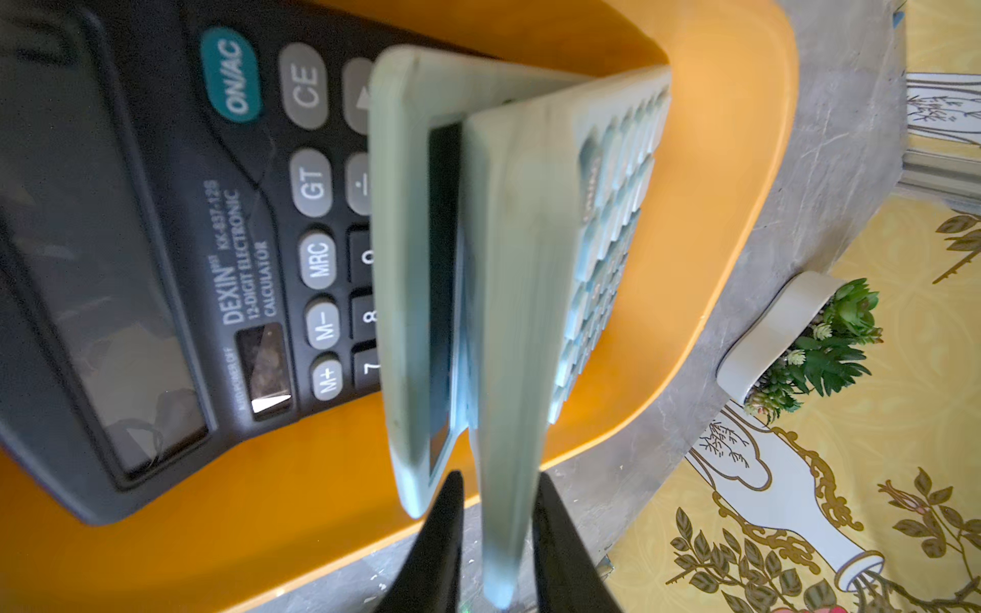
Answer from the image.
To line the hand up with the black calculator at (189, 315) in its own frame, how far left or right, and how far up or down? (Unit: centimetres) left 7.9 centimetres, then up 4.4 centimetres
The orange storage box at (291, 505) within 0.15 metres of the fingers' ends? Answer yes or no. yes
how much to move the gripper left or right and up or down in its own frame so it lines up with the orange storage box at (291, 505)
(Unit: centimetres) left 6.7 centimetres, then down 2.1 centimetres
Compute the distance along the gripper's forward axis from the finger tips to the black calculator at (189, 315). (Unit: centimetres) 1.6 centimetres
